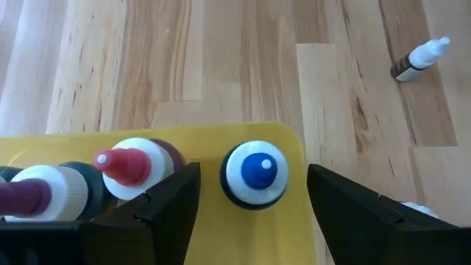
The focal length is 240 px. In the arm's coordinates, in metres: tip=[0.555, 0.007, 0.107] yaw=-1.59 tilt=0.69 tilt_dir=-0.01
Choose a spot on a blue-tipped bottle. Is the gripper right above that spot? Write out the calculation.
Blue-tipped bottle: pixel (256, 173)
Spot straight below the gripper: (259, 176)
Error right in the image ≈ -0.003 m
Error up in the image ≈ -0.003 m
Image right, in the arm's axes = (cos(yaw), sin(yaw)) = (cos(-1.59), sin(-1.59)) = (-0.019, -1.000)
Image up, in the arm's axes = (-sin(yaw), cos(yaw)) = (1.000, -0.019)
Move = error right × image right + error up × image up = -0.003 × (-0.019, -1.000) + (-0.003) × (1.000, -0.019) = (-0.003, 0.003) m
Goal = tip + move = (0.555, 0.007) + (-0.003, 0.003) = (0.552, 0.010) m
Length of the move = √((-0.003)² + 0.003²) = 0.004 m
Lined up (within 0.02 m)? 0.004 < 0.02, so yes
